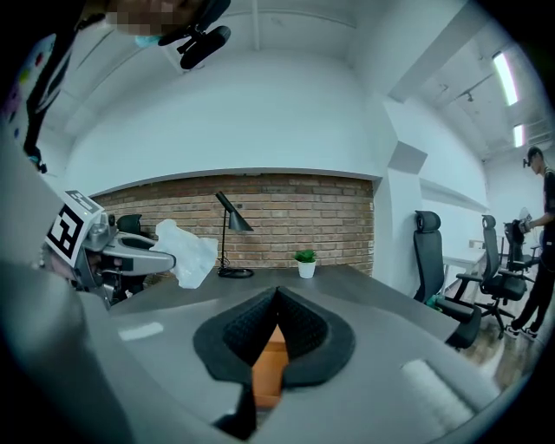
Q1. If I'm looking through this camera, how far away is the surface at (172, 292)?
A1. Its depth is about 47.3 centimeters.

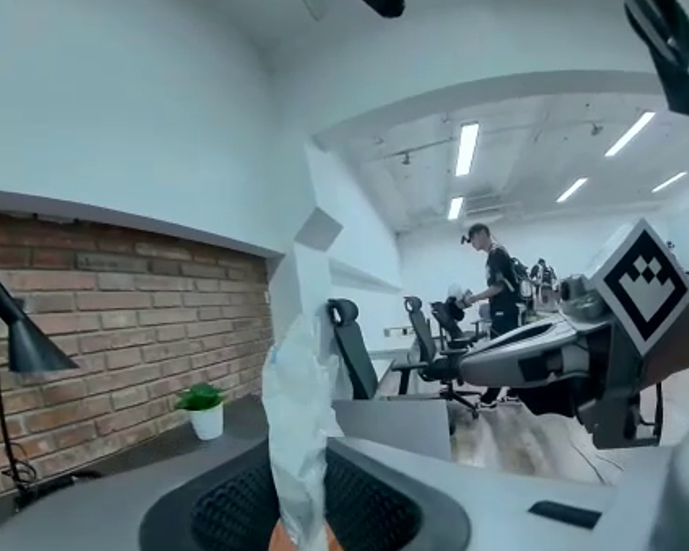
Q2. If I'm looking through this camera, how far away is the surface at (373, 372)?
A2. Its depth is about 153.5 centimeters.

